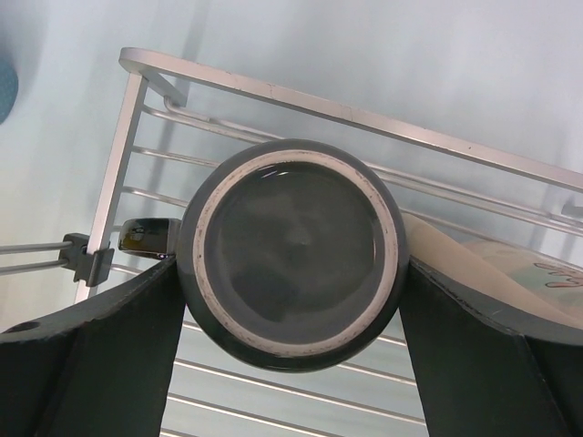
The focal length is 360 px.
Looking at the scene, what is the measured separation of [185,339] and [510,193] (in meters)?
0.26

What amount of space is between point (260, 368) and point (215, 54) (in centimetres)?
21.1

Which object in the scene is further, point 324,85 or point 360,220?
point 324,85

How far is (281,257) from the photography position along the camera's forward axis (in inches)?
4.93

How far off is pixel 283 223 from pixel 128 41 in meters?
0.20

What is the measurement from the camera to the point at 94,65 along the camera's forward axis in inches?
9.49

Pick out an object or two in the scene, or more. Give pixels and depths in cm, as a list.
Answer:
- dark grey mug (296, 250): 12.6 cm

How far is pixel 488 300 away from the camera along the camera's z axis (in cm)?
9.2

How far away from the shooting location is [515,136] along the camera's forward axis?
25.3 centimetres

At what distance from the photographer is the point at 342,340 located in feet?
0.38

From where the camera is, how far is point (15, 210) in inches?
9.65

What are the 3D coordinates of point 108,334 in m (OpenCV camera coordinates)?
(-0.045, 0.027, 0.085)

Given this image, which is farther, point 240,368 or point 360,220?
point 240,368

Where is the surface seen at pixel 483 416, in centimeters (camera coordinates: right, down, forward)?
(4.2, 4.3, 7.8)

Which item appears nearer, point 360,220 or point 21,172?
point 360,220

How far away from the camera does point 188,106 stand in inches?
9.62

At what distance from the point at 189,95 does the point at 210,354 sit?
0.602 ft

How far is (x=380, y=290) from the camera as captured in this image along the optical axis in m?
0.12
